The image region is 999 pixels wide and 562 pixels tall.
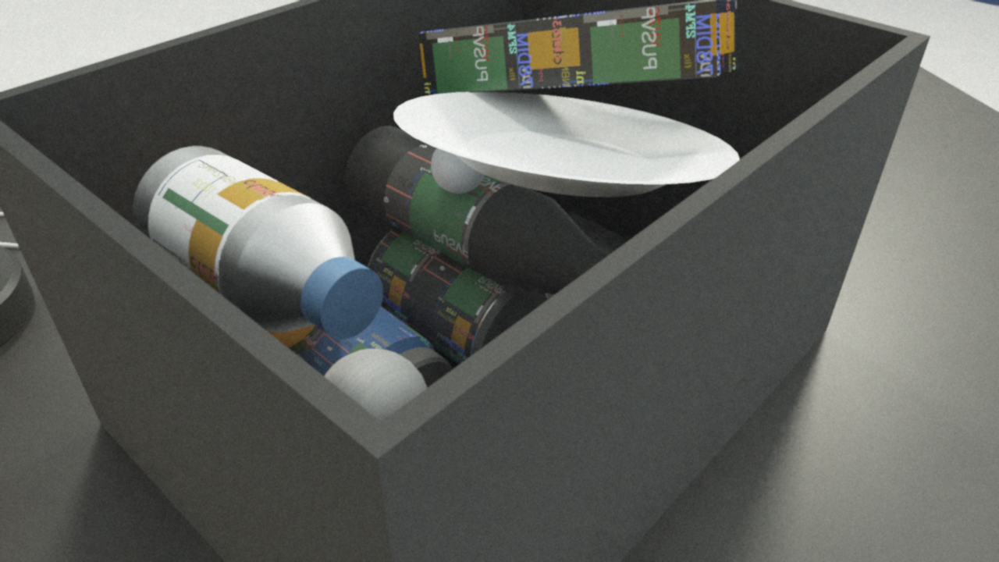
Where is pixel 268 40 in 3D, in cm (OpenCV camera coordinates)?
(-13.5, -14.1, 46.4)

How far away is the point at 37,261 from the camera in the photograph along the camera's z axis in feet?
1.31

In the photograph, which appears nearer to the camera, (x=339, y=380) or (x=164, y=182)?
(x=164, y=182)

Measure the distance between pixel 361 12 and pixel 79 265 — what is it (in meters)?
0.25

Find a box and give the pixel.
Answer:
(584, 49)

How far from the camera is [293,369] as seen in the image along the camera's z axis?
233mm

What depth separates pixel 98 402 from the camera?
0.47 meters

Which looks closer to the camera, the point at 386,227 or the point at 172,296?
the point at 172,296

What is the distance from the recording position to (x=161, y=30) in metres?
2.78

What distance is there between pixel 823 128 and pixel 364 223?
338 mm

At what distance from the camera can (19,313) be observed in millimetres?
565

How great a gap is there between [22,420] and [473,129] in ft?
1.12

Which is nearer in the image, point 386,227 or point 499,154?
point 499,154

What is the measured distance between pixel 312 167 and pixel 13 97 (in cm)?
18.8

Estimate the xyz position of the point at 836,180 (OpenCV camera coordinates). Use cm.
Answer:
(18.0, -5.3, 42.2)

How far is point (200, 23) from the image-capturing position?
284.3 centimetres

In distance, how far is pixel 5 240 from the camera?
2.160 feet

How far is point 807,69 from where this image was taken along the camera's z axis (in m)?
0.49
